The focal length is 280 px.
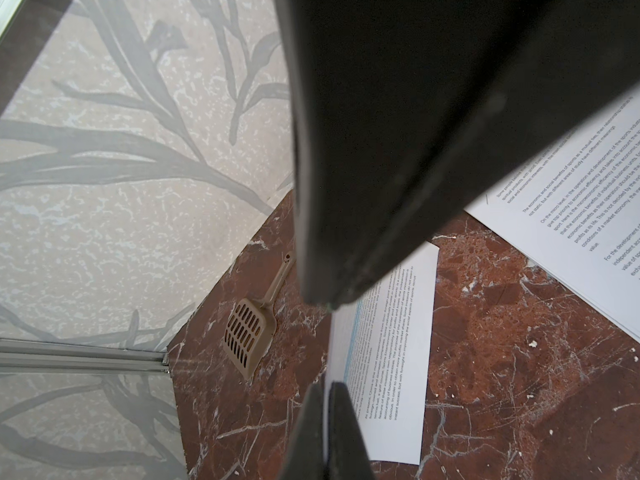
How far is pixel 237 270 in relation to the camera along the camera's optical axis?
1.795 ft

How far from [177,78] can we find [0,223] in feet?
0.941

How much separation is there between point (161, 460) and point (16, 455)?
0.636ft

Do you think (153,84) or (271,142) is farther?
(271,142)

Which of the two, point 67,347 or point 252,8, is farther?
point 67,347

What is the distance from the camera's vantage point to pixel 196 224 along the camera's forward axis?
1.685 feet

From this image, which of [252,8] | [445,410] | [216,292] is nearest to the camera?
[445,410]

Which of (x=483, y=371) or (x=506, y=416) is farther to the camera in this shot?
(x=483, y=371)

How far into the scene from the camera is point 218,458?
1.386 feet

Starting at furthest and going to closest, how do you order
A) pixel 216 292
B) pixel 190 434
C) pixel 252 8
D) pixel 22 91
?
pixel 216 292 → pixel 190 434 → pixel 252 8 → pixel 22 91

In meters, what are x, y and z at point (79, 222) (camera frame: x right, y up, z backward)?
(-0.350, 0.025, -0.421)

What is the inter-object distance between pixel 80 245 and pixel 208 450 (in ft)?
1.152

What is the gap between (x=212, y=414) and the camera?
0.459 m

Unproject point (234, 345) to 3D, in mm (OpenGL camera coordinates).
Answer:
(-136, -158, -456)

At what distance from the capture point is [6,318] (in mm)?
438

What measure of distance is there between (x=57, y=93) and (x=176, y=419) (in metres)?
0.549

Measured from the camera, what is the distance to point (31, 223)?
392mm

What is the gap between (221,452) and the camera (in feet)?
1.384

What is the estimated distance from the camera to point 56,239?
0.417 m

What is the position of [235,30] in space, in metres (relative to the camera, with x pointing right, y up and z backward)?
(-0.116, 0.270, -0.389)

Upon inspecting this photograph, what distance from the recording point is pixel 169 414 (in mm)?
570

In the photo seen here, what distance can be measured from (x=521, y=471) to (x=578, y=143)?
0.982ft

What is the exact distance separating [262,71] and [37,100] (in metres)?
0.273
